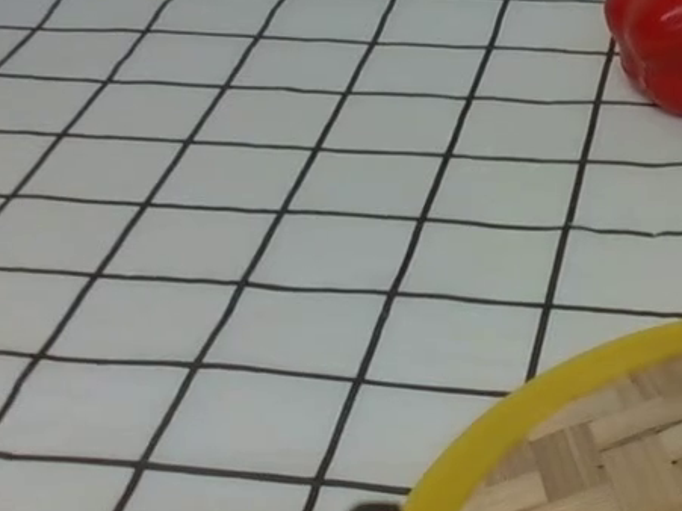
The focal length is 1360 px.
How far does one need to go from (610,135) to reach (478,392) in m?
0.125

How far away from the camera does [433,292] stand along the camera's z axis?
0.376 m

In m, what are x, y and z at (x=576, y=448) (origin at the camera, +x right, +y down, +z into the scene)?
(0.054, 0.045, 0.311)

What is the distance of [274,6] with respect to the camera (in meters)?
0.526

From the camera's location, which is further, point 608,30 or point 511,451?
point 608,30

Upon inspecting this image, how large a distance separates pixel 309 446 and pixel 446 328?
0.174 ft

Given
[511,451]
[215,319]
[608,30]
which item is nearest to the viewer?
[511,451]

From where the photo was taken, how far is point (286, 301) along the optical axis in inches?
15.03

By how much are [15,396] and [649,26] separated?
0.703 ft

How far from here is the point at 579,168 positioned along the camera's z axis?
416mm

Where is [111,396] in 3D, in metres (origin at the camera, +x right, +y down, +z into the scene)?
(-0.058, 0.036, 0.359)

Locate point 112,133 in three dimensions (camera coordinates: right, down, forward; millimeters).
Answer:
(-74, -40, 463)

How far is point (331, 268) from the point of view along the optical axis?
391 millimetres

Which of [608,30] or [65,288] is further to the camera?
[608,30]

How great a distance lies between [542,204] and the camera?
40.4 centimetres

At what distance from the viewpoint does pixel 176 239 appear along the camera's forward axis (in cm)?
41.2

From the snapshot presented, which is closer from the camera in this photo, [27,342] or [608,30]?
[27,342]

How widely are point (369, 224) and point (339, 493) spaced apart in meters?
0.107

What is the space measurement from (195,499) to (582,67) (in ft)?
0.715

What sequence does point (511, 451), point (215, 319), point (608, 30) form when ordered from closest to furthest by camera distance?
point (511, 451) → point (215, 319) → point (608, 30)

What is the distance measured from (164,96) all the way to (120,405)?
155 millimetres

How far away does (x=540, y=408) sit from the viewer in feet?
1.070

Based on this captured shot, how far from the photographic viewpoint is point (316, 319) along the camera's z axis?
37.3cm
